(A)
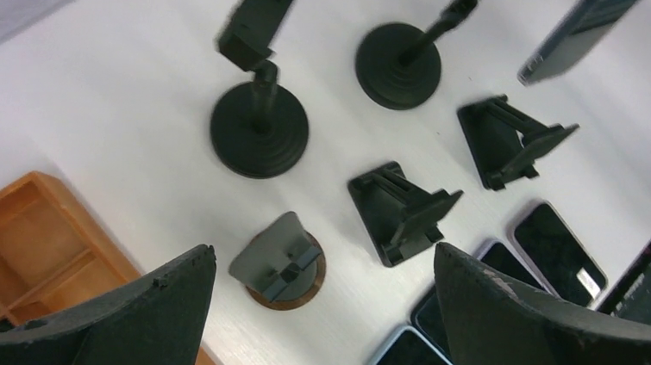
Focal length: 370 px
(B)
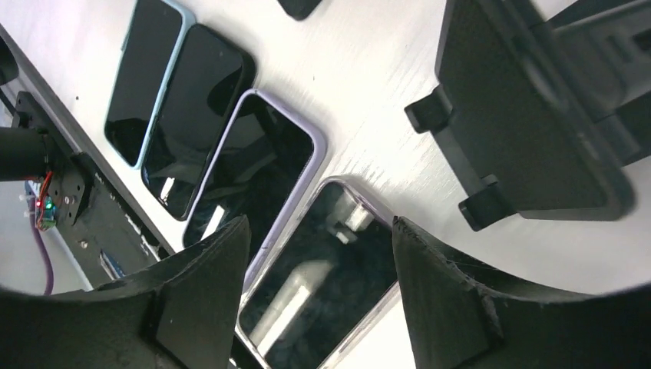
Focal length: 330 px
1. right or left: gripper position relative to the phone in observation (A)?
Left.
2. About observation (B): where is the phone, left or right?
Left.
